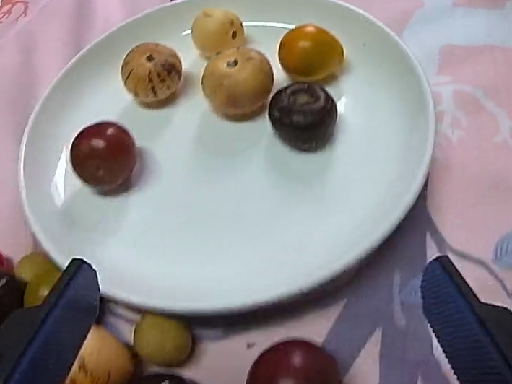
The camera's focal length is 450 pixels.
the red plum real width ... 4.2 cm.
